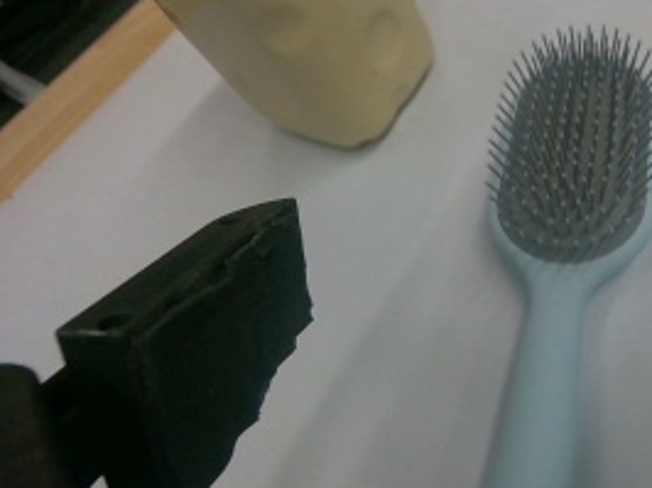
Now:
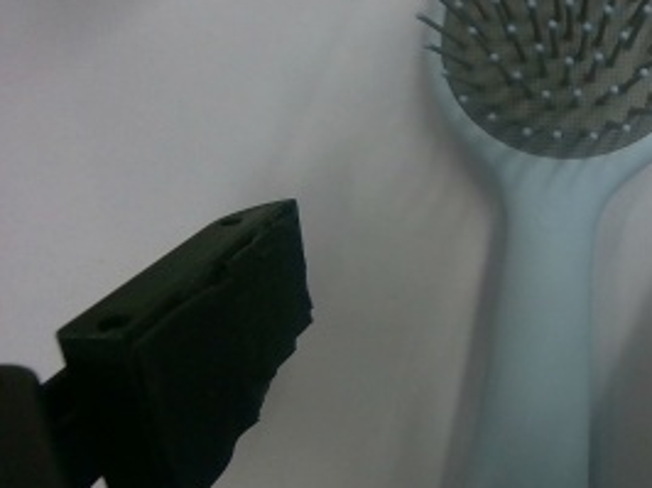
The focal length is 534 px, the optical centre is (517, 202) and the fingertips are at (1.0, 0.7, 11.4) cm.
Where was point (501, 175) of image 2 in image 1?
[527, 275]
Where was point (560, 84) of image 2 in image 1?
[563, 221]
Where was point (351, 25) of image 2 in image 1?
[443, 193]
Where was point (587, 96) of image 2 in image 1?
[577, 226]
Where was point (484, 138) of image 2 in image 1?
[518, 252]
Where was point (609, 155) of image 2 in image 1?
[592, 262]
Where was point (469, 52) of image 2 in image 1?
[511, 204]
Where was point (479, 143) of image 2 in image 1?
[515, 255]
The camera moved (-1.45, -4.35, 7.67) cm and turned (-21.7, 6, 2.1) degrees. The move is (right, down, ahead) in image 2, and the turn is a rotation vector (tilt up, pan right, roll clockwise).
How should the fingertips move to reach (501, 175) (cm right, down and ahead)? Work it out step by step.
In image 1: (527, 275)
Lens distortion: small
Corrected for the turn = (527, 275) rotated by (21.7, -6, -2.1) degrees = (469, 70)
Disparity in y = 70 - 175 = -105 px
Pixels from centre = 70 - 202 = -132 px
Depth = (focal length · move down - pixels from centre · move ahead) / disparity = (534 · (-4.35) - (-132) · 7.67) / (-105) = (-2322.9 - (-1012.44)) / (-105) = -1310.46 / (-105) = 12.5 cm
Right of the camera = (x - centre x) · depth / focal length = (501 - 517) · 12.5 / 534 = -0.4 cm
Down from the camera = (y - centre y) · depth / focal length = (175 - 202) · 12.5 / 534 = -0.6 cm
From the fingertips = (right, down, depth) - fingertips = (-0.4, -0.6, 12.5) - (1.0, 0.7, 11.4) = (-1.4, -1.3, 1.1) cm
Between the fingers? no
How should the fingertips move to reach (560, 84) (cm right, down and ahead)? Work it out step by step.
In image 1: (563, 221)
Lens distortion: small
Corrected for the turn = (563, 221) rotated by (21.7, -6, -2.1) degrees = (504, 11)
Disparity in y = 11 - 84 = -73 px
Pixels from centre = 11 - 202 = -191 px
Depth = (focal length · move down - pixels from centre · move ahead) / disparity = (534 · (-4.35) - (-191) · 7.67) / (-73) = (-2322.9 - (-1464.97)) / (-73) = -857.93 / (-73) = 11.8 cm
Right of the camera = (x - centre x) · depth / focal length = (560 - 517) · 11.8 / 534 = 1.0 cm
Down from the camera = (y - centre y) · depth / focal length = (84 - 202) · 11.8 / 534 = -2.6 cm
From the fingertips = (right, down, depth) - fingertips = (1.0, -2.6, 11.8) - (1.0, 0.7, 11.4) = (0.0, -3.3, 0.4) cm
Between the fingers? no
